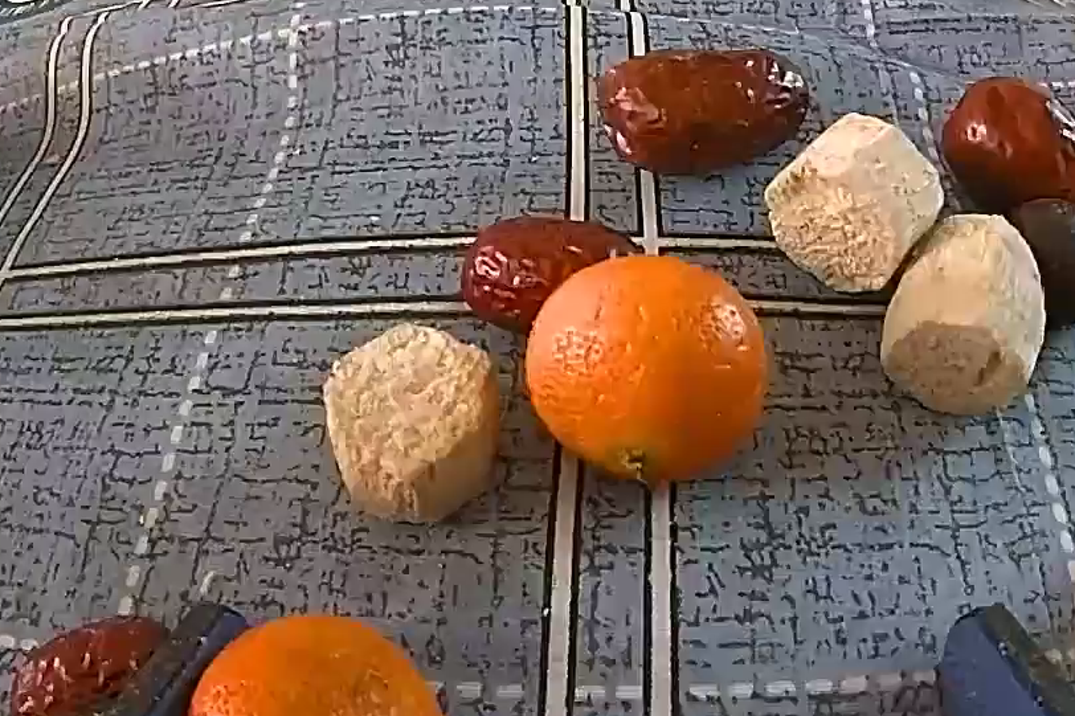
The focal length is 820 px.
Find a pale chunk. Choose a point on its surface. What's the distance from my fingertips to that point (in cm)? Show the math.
Where the fingertips would meet: at (600, 587), depth: about 13.1 cm
Pale chunk: at (858, 197), depth: about 13.4 cm
Ahead = object depth - fingertip depth = 13.4 - 13.1 = 0.3 cm
Right of the fingertips: about 4.5 cm
Down from the fingertips: about -6.5 cm
Total distance = sqrt(ahead^2 + right^2 + down^2) = sqrt(0.3^2 + 4.5^2 + (-6.5)^2) = 7.9 cm
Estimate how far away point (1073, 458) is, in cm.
12.9
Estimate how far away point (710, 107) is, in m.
0.157
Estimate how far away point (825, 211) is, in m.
0.139
